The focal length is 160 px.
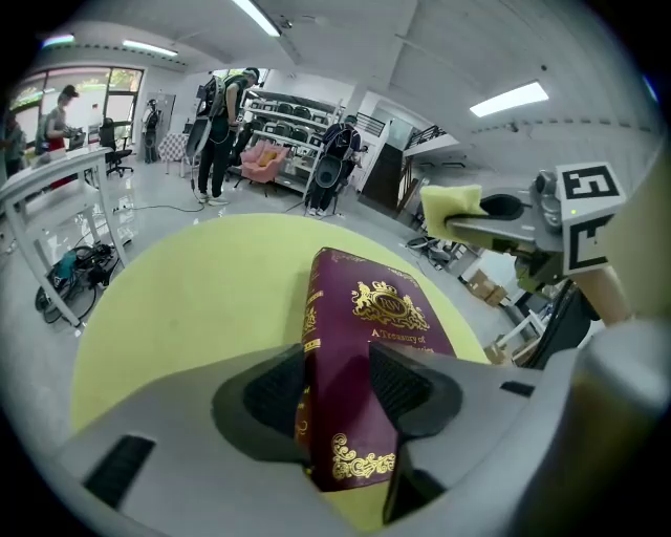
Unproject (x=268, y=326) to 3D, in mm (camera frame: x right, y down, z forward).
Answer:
(-61, 54, 134)

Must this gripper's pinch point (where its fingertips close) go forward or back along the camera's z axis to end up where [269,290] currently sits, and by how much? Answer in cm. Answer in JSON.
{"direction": "forward", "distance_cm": 5.6}

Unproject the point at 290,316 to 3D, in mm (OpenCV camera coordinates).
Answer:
(-44, 49, 152)

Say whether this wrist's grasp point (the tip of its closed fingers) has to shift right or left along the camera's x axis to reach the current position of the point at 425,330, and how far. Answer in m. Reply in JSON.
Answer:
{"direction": "right", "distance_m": 0.086}

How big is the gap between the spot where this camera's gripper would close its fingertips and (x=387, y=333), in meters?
0.042

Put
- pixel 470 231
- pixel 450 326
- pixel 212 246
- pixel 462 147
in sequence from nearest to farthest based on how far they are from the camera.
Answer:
pixel 470 231 < pixel 212 246 < pixel 450 326 < pixel 462 147

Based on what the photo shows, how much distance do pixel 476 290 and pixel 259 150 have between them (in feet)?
16.601

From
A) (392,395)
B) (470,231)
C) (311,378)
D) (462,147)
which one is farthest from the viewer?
(462,147)

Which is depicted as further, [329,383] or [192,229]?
[192,229]

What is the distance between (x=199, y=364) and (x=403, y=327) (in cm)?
17.4

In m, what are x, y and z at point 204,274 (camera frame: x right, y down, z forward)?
(-0.139, 0.007, 0.141)

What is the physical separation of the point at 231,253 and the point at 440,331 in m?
0.269

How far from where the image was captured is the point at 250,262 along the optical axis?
18.3 centimetres

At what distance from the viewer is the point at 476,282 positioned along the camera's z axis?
2664 mm

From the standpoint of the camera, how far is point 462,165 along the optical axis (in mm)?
3240

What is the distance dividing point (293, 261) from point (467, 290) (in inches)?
156.52

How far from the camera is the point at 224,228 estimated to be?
209mm

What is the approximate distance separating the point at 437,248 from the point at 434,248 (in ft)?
0.255

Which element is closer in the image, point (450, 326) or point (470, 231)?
point (470, 231)

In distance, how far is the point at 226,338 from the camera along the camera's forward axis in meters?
0.109

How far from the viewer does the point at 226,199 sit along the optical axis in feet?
6.012

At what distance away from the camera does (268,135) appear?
2.382 m

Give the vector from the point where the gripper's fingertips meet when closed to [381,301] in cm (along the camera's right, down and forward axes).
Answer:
(3.9, -1.9, 4.6)

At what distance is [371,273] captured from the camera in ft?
0.626

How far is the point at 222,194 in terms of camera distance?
74.91 inches

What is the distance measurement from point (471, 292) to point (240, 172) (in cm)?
533.8
